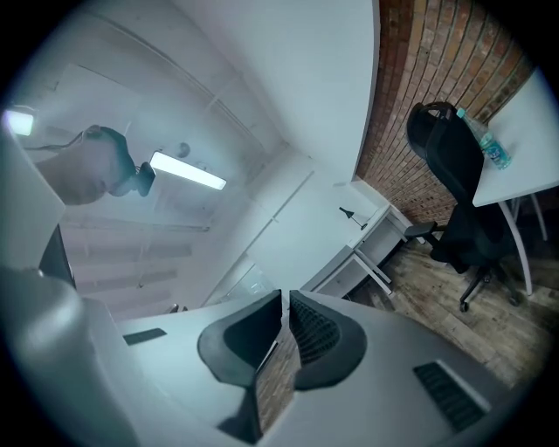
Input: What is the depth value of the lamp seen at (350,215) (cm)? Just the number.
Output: 178.4
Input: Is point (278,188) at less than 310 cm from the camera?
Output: Yes.
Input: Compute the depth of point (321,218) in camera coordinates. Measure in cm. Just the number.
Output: 214.1
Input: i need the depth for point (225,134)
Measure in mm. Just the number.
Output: 1612
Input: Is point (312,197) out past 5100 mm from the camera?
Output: No.
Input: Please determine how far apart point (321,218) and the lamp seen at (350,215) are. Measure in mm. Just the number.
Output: 491
